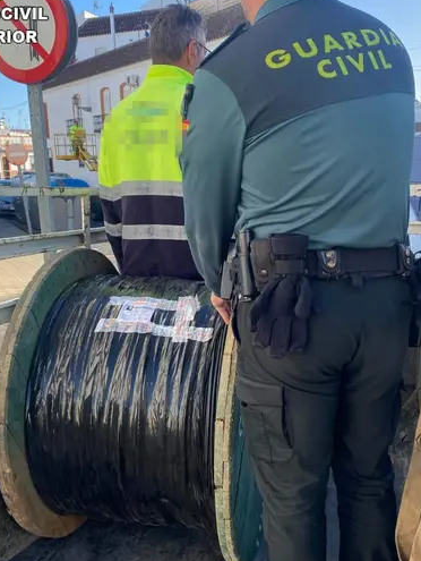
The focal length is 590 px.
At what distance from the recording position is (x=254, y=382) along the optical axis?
188 centimetres

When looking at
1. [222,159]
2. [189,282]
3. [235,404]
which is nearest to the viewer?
[222,159]

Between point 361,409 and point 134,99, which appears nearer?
point 361,409

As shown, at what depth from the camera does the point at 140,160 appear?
2879 millimetres

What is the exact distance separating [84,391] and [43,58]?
238cm

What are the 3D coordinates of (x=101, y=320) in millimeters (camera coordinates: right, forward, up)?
(-490, 2644, -178)

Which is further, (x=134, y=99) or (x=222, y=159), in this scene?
(x=134, y=99)

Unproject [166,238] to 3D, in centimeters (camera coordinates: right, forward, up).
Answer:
(-22, 295, 21)

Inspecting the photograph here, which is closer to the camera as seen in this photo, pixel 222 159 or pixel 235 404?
pixel 222 159

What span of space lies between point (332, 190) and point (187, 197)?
18.6 inches

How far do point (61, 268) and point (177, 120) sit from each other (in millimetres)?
890

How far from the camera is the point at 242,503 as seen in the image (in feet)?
7.84

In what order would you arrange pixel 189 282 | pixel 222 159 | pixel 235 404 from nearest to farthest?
1. pixel 222 159
2. pixel 235 404
3. pixel 189 282

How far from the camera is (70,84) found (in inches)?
1421

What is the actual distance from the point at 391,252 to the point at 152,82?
1.64m

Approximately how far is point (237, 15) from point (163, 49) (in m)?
24.1

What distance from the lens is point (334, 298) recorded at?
180cm

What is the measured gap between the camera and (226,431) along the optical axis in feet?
7.18

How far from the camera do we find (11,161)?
1876cm

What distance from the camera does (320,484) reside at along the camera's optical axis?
6.35 ft

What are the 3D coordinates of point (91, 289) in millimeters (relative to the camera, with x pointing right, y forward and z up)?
(-575, 2845, -45)

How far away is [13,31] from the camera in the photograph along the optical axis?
398 centimetres

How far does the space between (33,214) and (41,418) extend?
19.2m
